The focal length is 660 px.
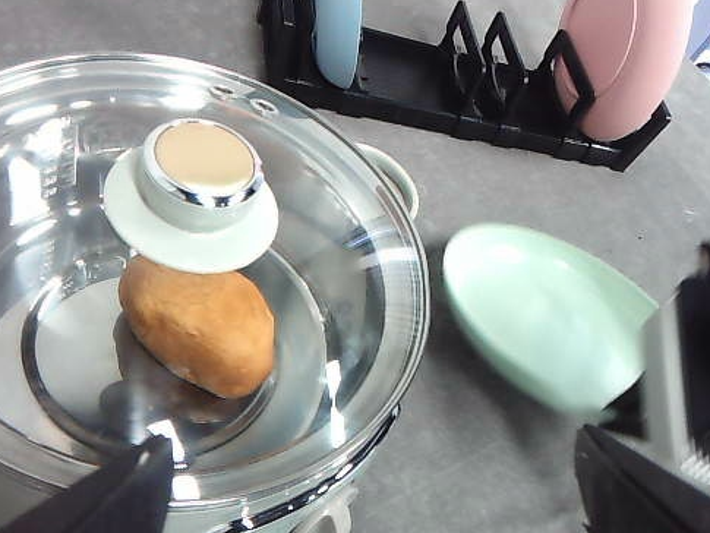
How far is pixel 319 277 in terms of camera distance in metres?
0.42

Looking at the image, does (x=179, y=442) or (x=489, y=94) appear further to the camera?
(x=489, y=94)

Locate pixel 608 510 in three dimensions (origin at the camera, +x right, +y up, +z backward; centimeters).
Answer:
(4.2, -4.0, -10.7)

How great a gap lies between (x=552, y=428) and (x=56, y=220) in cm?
36.8

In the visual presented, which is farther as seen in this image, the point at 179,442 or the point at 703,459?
the point at 179,442

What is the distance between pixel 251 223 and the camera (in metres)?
0.28

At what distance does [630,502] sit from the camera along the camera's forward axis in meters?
0.10

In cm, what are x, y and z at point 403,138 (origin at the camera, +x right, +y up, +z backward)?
(4.7, 12.4, -64.4)

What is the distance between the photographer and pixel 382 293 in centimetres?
35.7

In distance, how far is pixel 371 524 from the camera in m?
0.41

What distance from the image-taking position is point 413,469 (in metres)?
0.44

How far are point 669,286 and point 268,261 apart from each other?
42.7 cm

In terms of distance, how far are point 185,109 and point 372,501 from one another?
0.857 ft

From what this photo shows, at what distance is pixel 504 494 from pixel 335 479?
0.21 m

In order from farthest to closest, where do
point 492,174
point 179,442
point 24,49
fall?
point 492,174
point 24,49
point 179,442

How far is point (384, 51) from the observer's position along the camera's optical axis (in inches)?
27.60

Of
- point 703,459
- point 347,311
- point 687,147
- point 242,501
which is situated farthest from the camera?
point 687,147

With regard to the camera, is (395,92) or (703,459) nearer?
(703,459)

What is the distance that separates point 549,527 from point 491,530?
4.6cm

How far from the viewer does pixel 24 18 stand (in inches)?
22.21

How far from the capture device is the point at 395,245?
364mm

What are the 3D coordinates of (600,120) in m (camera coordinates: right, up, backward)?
(0.246, 0.146, -0.661)

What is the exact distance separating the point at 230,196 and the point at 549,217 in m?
0.46
